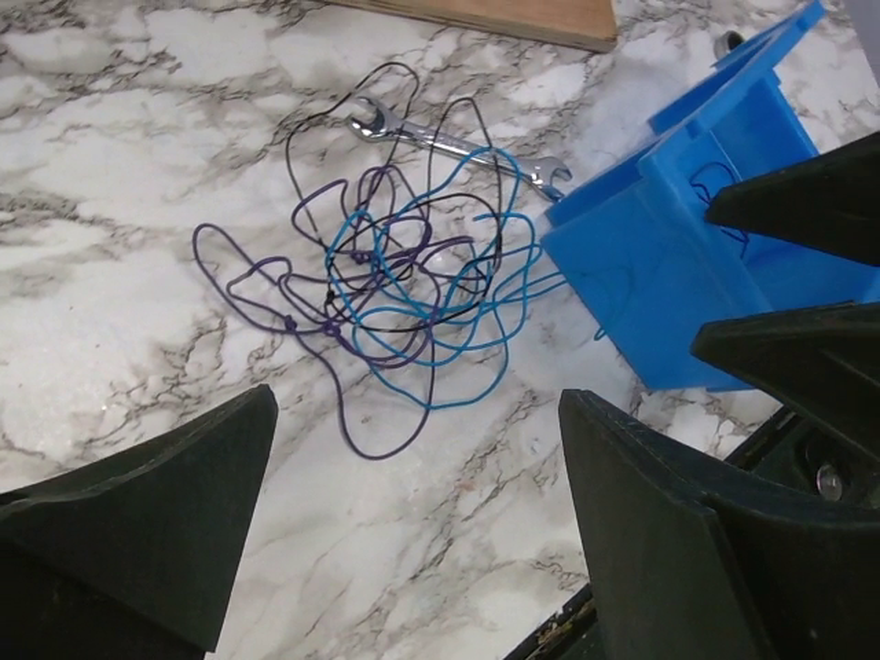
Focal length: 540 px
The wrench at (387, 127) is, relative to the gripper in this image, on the left.
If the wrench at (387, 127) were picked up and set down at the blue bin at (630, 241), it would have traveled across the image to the right.
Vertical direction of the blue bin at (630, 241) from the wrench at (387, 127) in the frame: down
